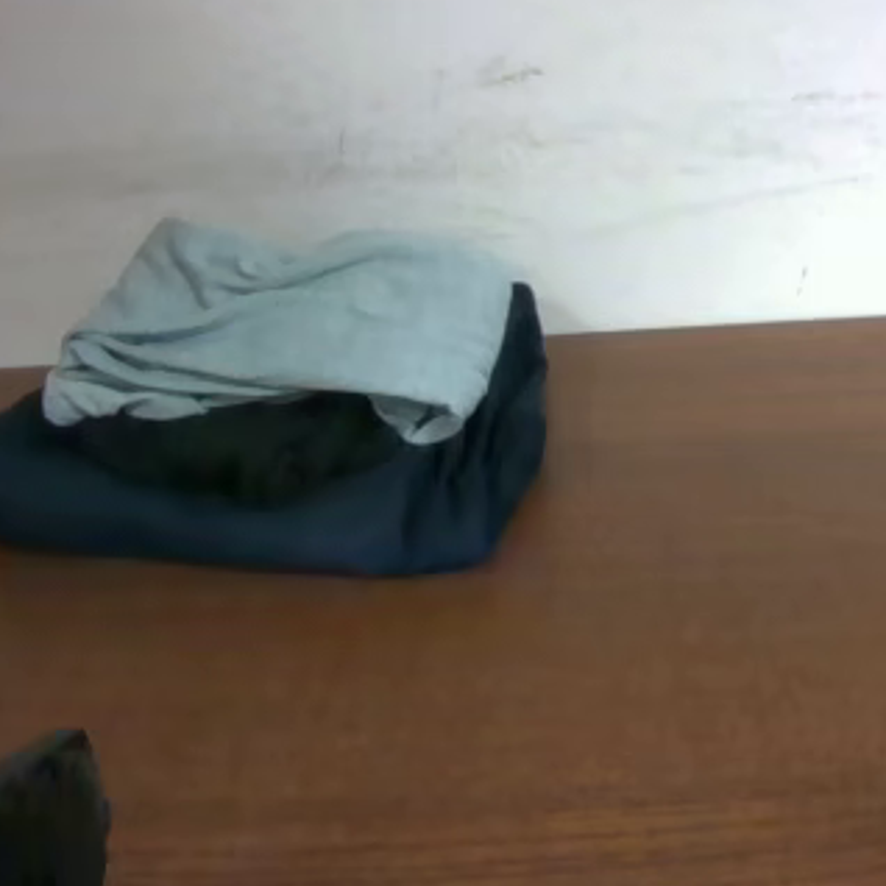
Q1. Were the dark cloth at (257, 452) exchanged with an item placed at the very middle of the picture, in which direction, left or right, would the dark cloth at (257, 452) be carried?
A1. right

Q2. If the camera were level and pointing due south, would the dark cloth at (257, 452) be toward the west or east?
A2. east

